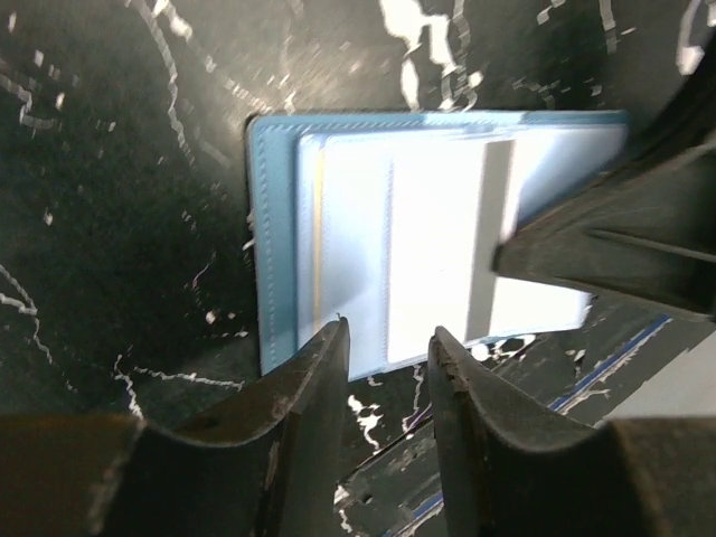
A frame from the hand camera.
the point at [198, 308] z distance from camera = 6 in.
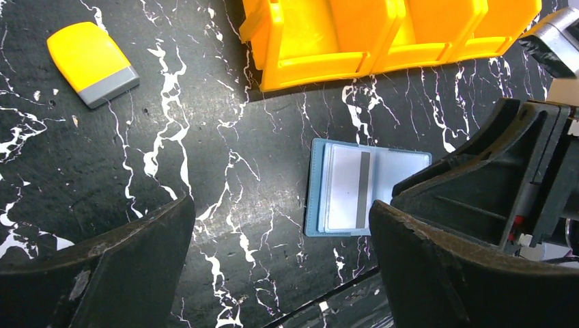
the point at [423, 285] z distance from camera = 4 in.
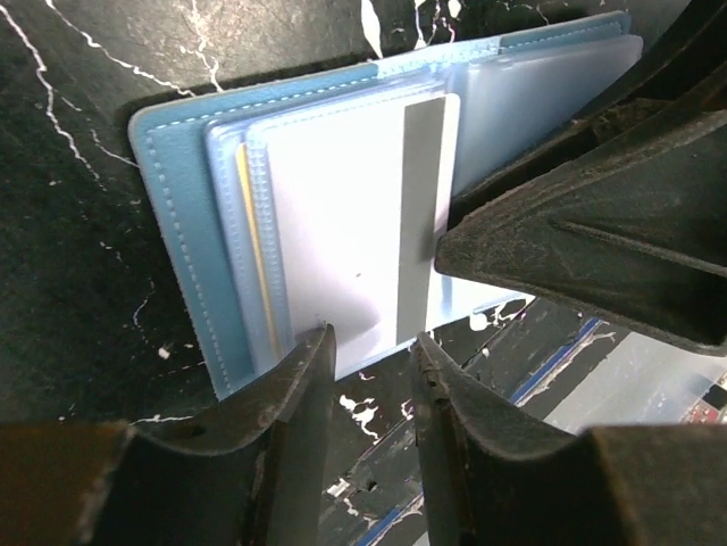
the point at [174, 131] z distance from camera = 4 in.
